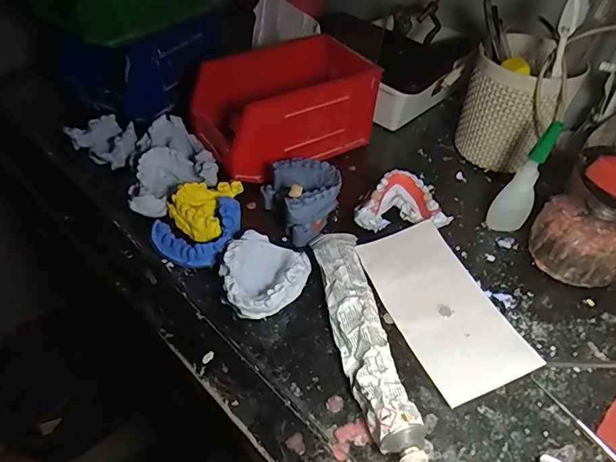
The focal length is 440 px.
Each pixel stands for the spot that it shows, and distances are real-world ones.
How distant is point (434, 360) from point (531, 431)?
71mm

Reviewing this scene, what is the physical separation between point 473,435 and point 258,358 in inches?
5.83

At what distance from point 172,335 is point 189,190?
0.130 meters

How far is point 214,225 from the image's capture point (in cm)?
36.6

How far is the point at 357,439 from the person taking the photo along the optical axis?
27.4 cm

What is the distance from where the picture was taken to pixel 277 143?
419 millimetres

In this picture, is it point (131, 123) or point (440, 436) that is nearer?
point (440, 436)

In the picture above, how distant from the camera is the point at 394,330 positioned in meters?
0.331

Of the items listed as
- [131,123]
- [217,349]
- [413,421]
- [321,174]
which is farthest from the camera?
[131,123]

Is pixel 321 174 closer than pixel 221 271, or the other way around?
pixel 221 271

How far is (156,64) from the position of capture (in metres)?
0.465

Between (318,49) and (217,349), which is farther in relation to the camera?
(318,49)

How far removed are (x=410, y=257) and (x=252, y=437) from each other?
18.5 centimetres

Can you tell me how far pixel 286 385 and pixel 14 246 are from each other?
15.51 inches

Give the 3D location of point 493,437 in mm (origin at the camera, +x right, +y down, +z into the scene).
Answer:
(116, 130, 279)

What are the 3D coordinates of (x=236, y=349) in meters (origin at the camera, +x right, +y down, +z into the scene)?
(-0.051, 0.085, 0.317)

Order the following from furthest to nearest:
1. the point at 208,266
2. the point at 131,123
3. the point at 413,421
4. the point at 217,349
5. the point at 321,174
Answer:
1. the point at 131,123
2. the point at 321,174
3. the point at 208,266
4. the point at 217,349
5. the point at 413,421

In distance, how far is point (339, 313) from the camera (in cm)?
31.8

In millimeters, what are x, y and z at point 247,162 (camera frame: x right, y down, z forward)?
(-57, -64, 411)

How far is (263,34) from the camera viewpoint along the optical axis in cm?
55.1

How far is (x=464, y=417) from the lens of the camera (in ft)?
0.943

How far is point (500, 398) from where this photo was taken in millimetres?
297

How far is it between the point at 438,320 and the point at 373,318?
5.5cm
